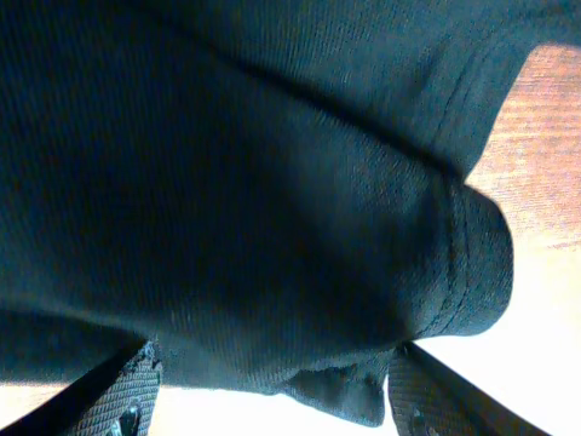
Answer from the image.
* **closer one (pixel (15, 76), pixel (392, 144)):** pixel (15, 76)
* **sensor-to-pixel (335, 402) distance:** 113 millimetres
* **pixel (35, 112) z distance from camera:** 63 millimetres
